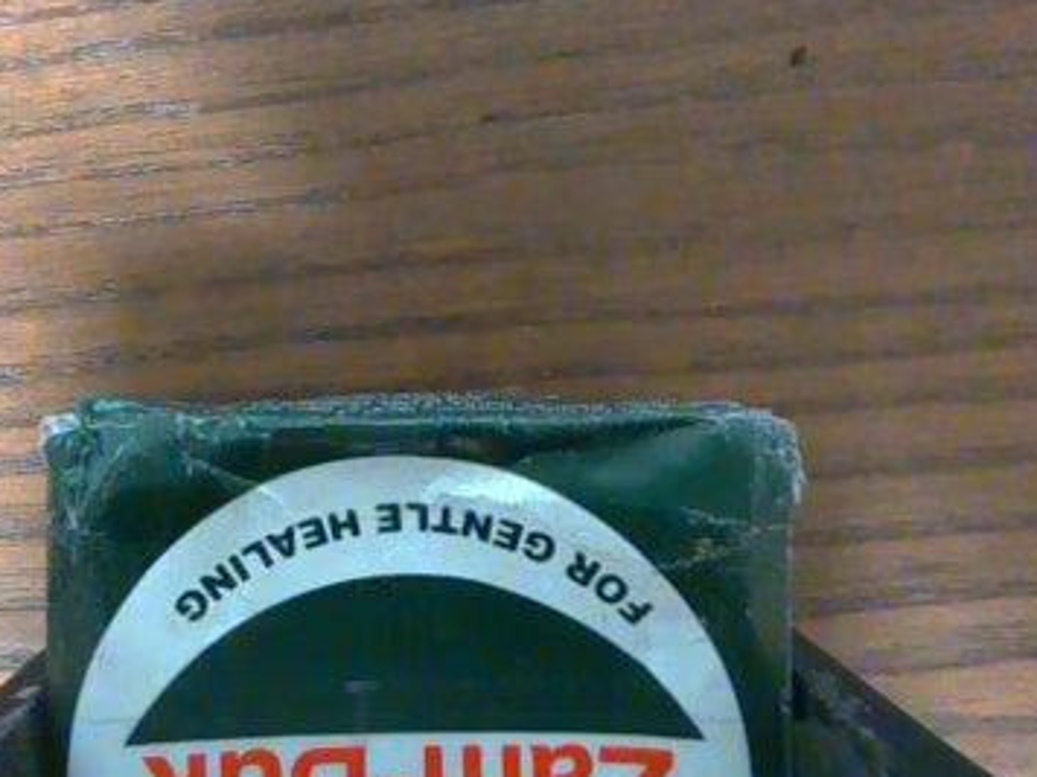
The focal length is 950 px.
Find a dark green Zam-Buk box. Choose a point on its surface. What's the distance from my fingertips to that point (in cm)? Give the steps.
Where the fingertips would meet: pixel (388, 721), depth ≈ 9.5 cm
Dark green Zam-Buk box: pixel (420, 600), depth ≈ 7.4 cm
Forward = object depth − fingertip depth = 7.4 − 9.5 = -2.1 cm
Right of the fingertips ≈ 0.3 cm
Down from the fingertips ≈ -1.7 cm
Straight-line distance = √(forward² + right² + down²) = √((-2.1)² + 0.3² + (-1.7)²) = 2.7 cm
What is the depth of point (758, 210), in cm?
10.1
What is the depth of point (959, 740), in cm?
9.8
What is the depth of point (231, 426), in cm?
7.7
